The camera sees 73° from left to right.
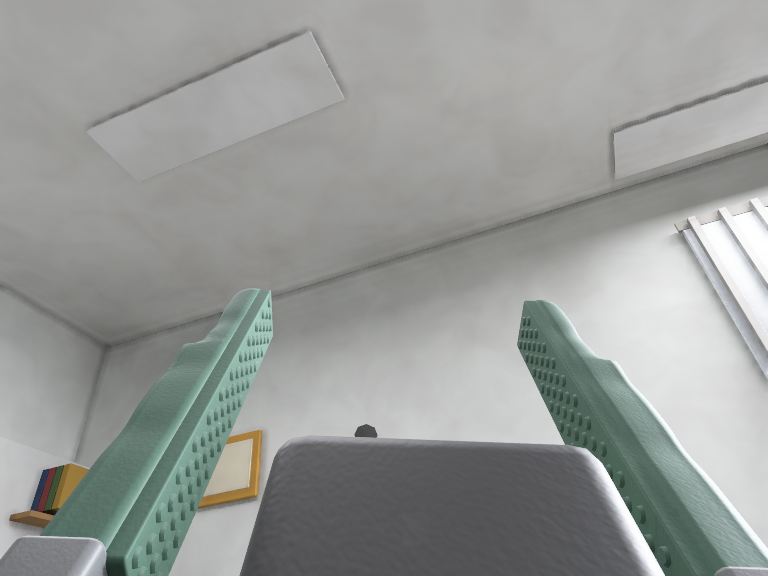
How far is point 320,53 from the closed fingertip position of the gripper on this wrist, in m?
2.327

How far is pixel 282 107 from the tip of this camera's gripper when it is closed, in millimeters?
2468

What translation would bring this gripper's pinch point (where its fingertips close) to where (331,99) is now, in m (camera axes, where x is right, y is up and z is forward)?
(-0.250, 0.894, 2.248)

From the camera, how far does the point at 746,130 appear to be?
2.744 metres

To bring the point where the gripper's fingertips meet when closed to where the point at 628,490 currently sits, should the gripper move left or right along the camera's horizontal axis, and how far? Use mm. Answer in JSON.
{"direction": "right", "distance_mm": 40}

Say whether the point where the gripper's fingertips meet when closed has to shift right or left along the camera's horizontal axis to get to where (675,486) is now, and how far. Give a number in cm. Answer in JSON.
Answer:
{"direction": "right", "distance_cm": 4.6}

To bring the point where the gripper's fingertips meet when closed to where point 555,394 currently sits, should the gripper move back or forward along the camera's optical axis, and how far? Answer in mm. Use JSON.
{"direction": "back", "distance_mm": 36}

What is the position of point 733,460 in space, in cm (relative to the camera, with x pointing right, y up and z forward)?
(144.0, -71.1, 212.3)

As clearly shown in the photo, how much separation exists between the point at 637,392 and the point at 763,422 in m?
2.608

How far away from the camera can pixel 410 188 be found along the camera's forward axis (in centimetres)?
294.3

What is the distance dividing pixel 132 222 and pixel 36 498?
1668 millimetres

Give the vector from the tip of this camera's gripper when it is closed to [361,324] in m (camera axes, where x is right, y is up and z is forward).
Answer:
(-0.145, -0.218, 3.054)

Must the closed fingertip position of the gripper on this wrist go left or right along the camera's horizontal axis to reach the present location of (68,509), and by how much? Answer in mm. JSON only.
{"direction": "left", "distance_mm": 53}

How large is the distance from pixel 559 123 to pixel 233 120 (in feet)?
5.383

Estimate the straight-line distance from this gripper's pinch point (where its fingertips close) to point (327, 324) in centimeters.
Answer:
318.5

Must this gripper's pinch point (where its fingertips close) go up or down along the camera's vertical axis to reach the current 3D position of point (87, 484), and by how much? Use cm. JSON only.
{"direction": "down", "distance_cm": 2.2}

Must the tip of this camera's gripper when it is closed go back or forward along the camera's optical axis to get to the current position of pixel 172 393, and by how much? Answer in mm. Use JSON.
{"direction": "back", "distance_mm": 60}

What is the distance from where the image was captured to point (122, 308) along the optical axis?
363.6 centimetres

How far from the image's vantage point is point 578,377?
4.83 inches

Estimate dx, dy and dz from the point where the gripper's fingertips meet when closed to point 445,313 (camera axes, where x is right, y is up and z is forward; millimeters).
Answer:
(358, -141, 2869)
